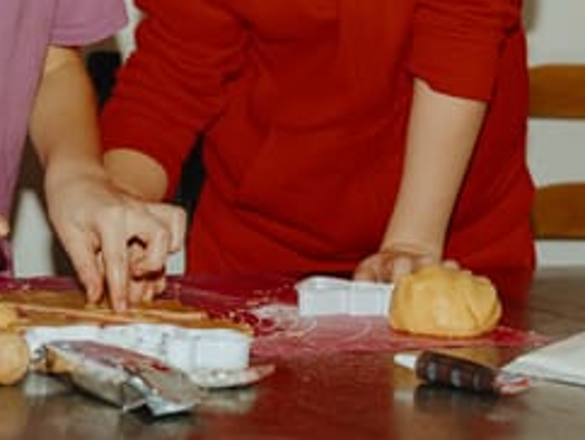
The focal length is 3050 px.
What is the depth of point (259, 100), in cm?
281.4
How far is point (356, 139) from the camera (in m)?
2.767
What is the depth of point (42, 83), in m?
2.664
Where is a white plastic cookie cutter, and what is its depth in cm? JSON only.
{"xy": [158, 344], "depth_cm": 206.2}
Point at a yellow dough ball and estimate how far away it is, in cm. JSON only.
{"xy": [443, 303], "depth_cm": 225.1}
